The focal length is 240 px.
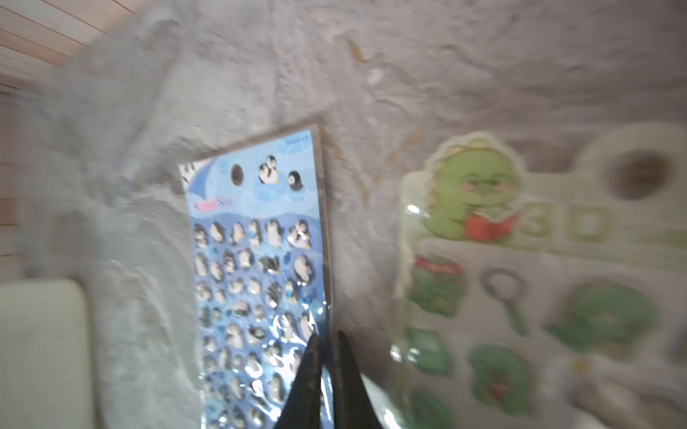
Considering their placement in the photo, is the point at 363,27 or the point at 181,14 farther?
the point at 181,14

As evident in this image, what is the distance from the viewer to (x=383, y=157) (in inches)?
3.36

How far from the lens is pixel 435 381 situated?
0.258 feet

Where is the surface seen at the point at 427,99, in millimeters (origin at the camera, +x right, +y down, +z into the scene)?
(31, -34, 78)

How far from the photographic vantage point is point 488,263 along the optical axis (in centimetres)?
7.0

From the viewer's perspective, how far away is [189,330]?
158 mm

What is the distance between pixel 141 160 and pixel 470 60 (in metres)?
0.224

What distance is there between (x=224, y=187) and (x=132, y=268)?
5.72 inches

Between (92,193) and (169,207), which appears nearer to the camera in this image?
(169,207)

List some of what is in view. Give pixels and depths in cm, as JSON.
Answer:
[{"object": "blue penguin sheet", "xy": [257, 282], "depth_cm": 11.6}, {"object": "grey tabletop", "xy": [446, 74], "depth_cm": 7.5}, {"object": "blurry green dinosaur sheet", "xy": [521, 297], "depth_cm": 6.6}]

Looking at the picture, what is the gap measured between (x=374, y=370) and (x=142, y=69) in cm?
24.4

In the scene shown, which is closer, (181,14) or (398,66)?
(398,66)

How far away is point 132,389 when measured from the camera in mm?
210

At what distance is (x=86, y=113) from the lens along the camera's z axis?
0.851 ft

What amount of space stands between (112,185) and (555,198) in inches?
12.07

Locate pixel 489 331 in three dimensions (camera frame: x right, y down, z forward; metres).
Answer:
(0.046, 0.033, 0.070)

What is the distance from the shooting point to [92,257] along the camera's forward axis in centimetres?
26.2

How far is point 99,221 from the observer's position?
0.804 ft
